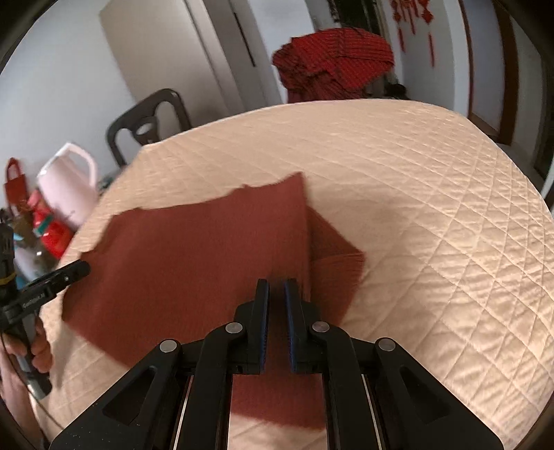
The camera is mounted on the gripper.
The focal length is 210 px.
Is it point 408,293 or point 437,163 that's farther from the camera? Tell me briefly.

Point 437,163 lies farther out.

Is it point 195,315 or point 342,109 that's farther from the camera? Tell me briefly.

Point 342,109 lies farther out.

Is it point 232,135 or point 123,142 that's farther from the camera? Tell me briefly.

Point 123,142 lies farther out.

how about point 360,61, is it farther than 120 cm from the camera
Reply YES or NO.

NO

